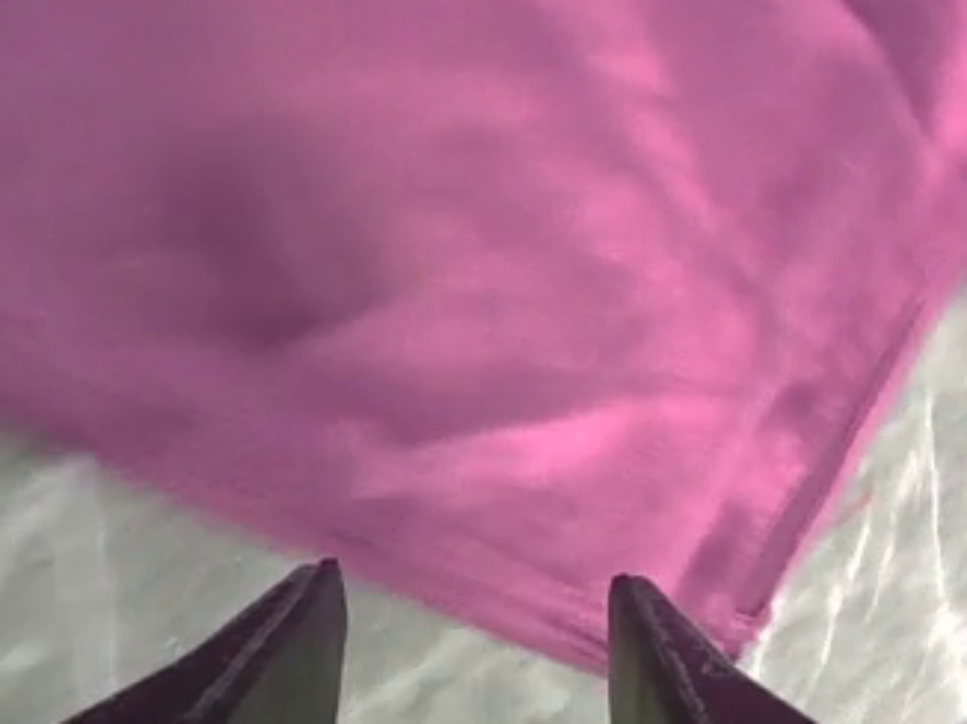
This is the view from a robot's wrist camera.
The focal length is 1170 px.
Advance the TCP 5 centimetres along its approach direction: would it remain short of the cloth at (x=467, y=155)?
yes
